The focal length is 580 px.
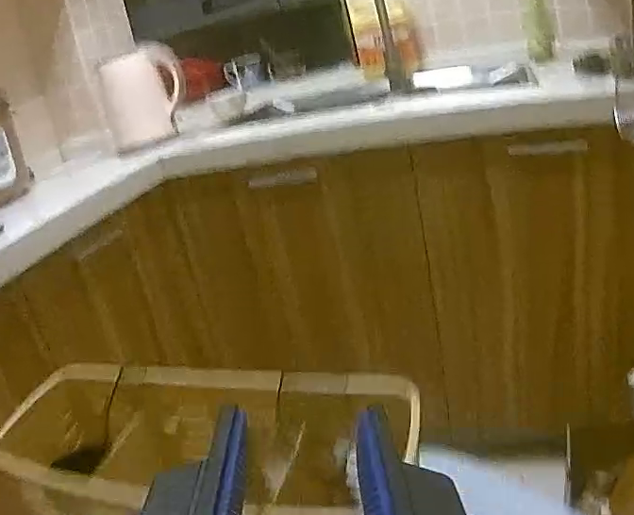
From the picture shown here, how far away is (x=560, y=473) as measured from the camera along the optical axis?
3.725 feet

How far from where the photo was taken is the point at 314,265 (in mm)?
1185

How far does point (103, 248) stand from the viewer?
3.326 feet

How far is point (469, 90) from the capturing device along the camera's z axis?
3.646 feet

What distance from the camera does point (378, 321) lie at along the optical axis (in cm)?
120.2

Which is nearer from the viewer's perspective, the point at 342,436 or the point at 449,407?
the point at 342,436

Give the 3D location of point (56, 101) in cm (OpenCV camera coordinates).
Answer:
(-77.9, -47.8, 157.9)

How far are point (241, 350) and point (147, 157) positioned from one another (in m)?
0.49

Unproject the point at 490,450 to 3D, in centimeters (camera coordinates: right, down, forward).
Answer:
(40.7, 44.6, 126.2)

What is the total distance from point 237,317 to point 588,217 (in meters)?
0.78

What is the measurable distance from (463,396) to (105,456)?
3.526 feet

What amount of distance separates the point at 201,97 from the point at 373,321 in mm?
883

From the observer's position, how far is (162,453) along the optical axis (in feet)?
0.88

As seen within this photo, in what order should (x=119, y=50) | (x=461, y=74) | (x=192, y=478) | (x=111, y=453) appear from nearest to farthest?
(x=192, y=478) → (x=111, y=453) → (x=461, y=74) → (x=119, y=50)

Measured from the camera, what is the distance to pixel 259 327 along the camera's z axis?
130.0 centimetres

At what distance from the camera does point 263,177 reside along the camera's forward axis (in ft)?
3.70

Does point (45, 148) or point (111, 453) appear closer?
point (111, 453)

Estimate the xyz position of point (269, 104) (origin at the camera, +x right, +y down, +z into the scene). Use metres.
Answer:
(-0.124, -0.405, 1.494)

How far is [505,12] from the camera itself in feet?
4.51

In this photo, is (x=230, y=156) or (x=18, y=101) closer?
(x=230, y=156)

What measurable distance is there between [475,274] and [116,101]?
2.906ft

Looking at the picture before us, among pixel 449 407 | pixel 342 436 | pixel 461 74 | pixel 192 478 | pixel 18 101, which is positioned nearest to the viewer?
pixel 192 478

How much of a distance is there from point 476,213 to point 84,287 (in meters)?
0.72
